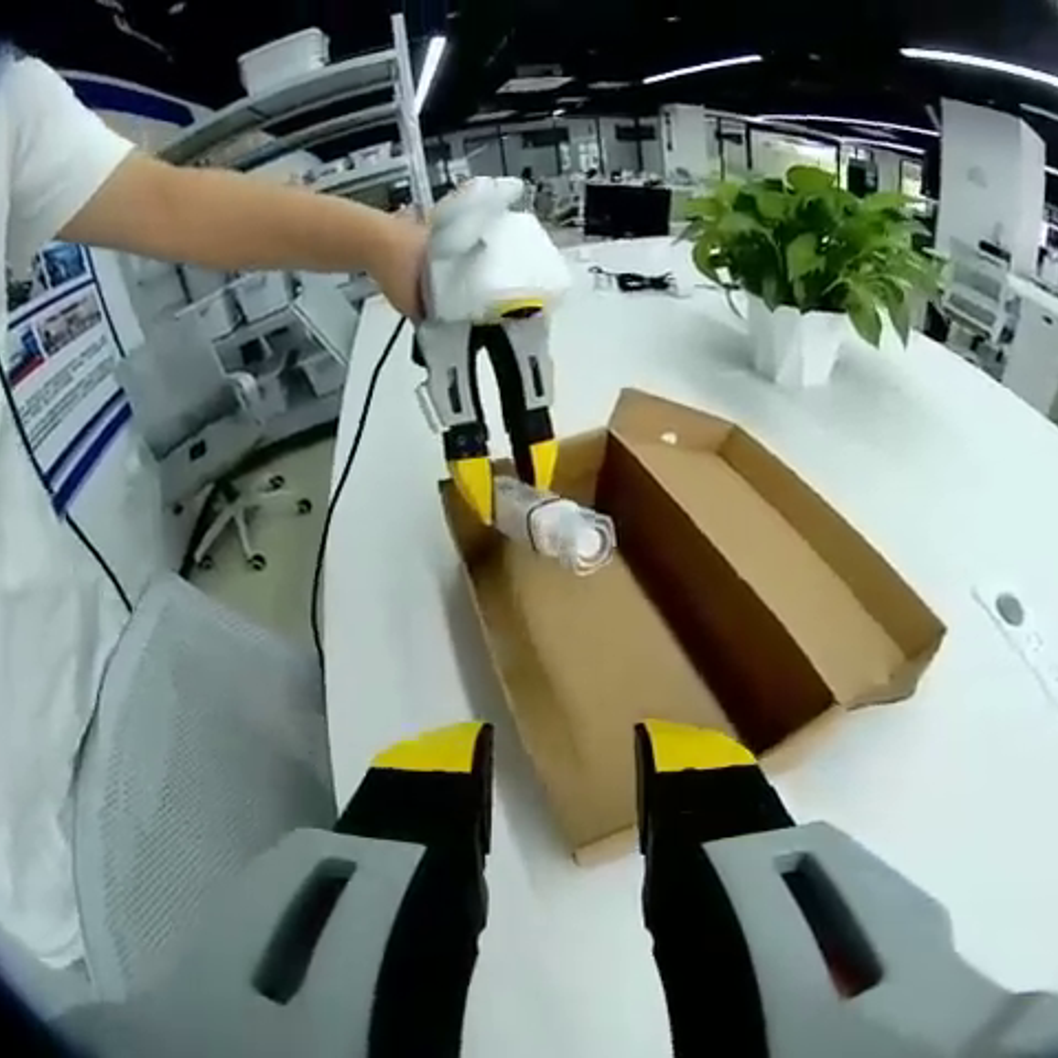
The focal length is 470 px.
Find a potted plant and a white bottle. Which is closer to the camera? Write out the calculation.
Potted plant: pixel (827, 263), depth ~ 43.7 cm
White bottle: pixel (563, 530), depth ~ 23.6 cm
Depths: 23.6 < 43.7
Closer to the camera: white bottle
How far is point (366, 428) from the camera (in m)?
0.65
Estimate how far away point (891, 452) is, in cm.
47.1
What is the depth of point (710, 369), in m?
0.65
